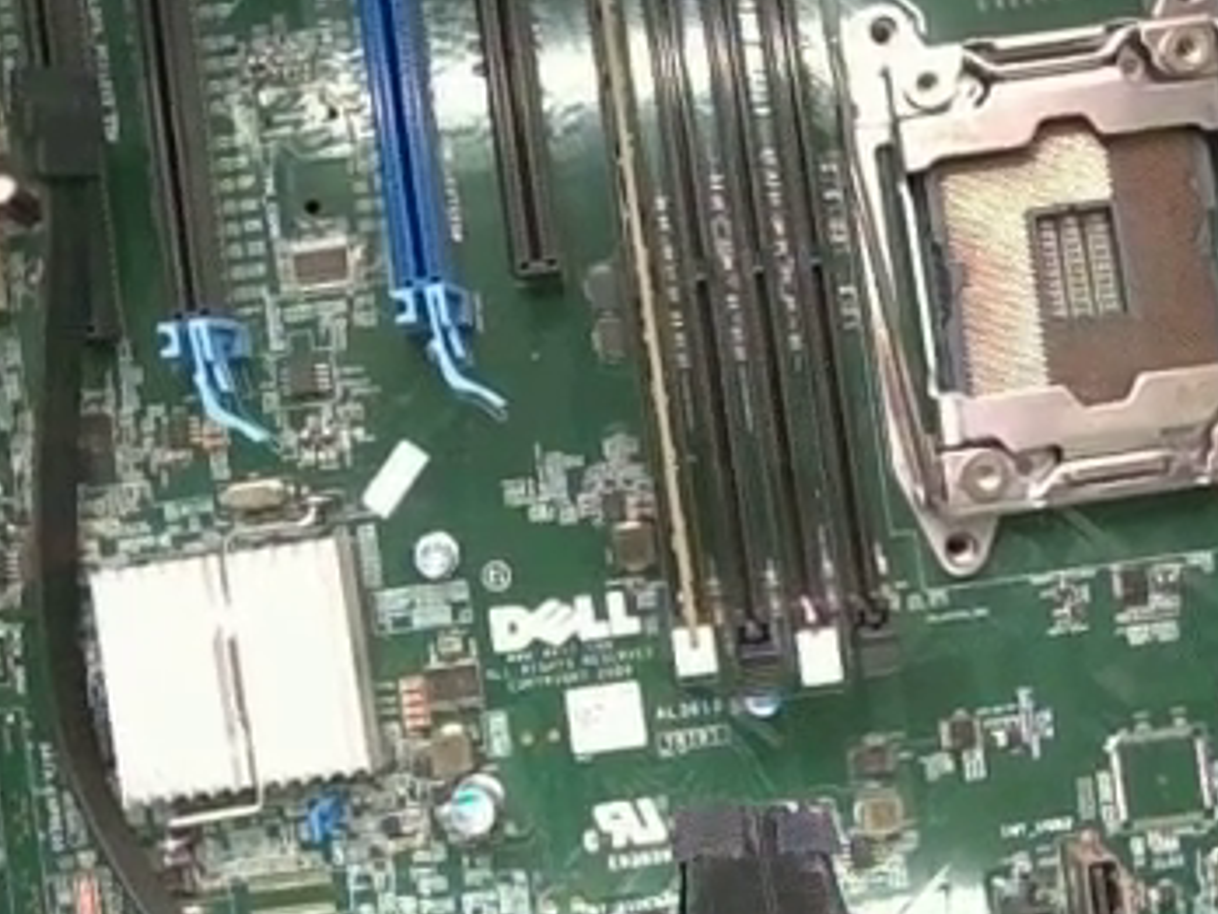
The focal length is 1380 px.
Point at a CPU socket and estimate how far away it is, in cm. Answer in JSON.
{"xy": [1076, 236], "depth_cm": 24.7}
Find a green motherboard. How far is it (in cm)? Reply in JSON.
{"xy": [1153, 726], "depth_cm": 24.6}
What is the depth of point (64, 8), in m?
0.248
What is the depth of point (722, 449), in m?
0.245
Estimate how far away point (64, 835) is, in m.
0.248
